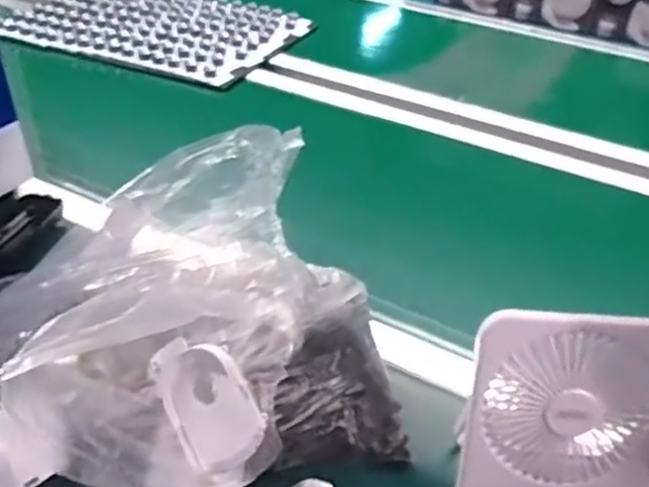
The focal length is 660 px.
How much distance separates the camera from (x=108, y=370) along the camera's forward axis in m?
0.513

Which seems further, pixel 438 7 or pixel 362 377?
pixel 438 7

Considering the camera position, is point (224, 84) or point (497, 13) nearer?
point (224, 84)

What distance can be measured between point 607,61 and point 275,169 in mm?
899

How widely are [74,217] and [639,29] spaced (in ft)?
3.553

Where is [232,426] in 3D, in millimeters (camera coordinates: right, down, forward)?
(-66, 131, 473)

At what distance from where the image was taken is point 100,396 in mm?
456

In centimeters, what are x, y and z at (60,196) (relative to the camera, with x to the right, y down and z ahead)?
(-31.1, -5.5, 79.3)

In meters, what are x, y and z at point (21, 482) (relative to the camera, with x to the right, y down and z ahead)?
(-0.211, 0.167, 0.468)

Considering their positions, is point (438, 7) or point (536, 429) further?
point (438, 7)

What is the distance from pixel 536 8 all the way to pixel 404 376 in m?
1.036

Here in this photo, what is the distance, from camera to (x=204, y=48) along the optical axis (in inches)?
44.48

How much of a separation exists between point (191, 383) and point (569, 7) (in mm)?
1148

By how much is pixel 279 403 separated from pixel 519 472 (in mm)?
176

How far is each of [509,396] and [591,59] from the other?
1032 mm

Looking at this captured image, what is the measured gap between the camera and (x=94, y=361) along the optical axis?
510 millimetres

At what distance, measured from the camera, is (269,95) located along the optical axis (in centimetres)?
104.3

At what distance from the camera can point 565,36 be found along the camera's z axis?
4.256ft

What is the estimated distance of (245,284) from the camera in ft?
1.685

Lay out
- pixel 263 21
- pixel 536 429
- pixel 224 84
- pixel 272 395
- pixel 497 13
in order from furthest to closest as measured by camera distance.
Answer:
pixel 497 13 > pixel 263 21 > pixel 224 84 > pixel 272 395 > pixel 536 429

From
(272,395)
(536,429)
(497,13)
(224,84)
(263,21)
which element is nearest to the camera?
(536,429)

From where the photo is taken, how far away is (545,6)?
4.346 ft

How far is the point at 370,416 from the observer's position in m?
0.509
